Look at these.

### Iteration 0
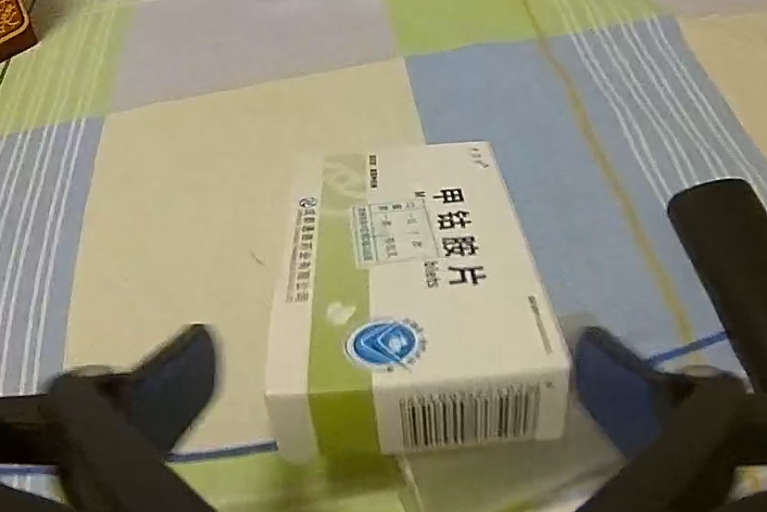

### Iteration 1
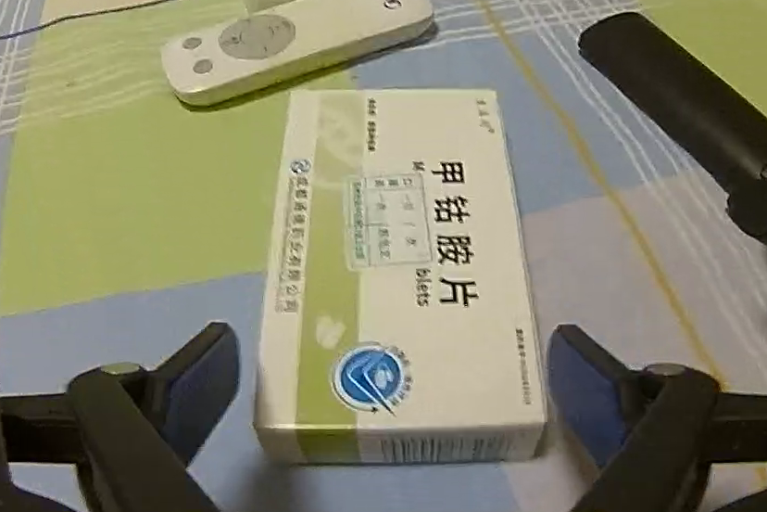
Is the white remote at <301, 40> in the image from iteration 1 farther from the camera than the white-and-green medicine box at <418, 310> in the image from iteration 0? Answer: yes
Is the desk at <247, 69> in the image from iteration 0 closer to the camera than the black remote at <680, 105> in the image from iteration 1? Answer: no
